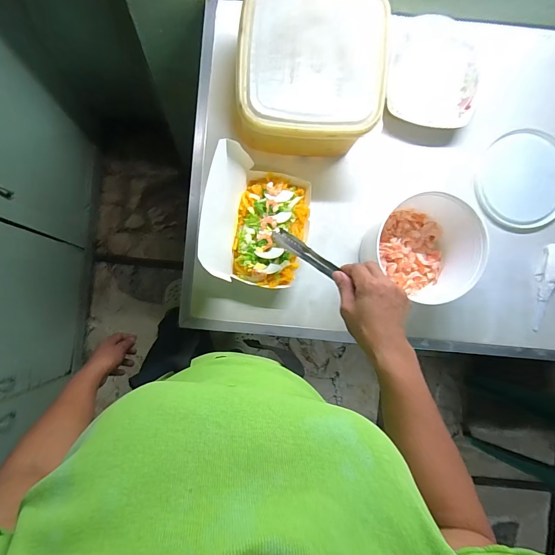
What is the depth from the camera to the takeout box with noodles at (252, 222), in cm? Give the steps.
Opposite edges: (238, 142), (208, 273)
Actual span parallel to the image plane ≈ 20.0 cm
Span in the image = sqrt((238 - 208)^2 + (273 - 142)^2) = 134 px
Focal length ≈ 340 px
Distance from the camera = focal length * actual span / span in the image = 340 * 20.0 / 134 = 50.7 cm
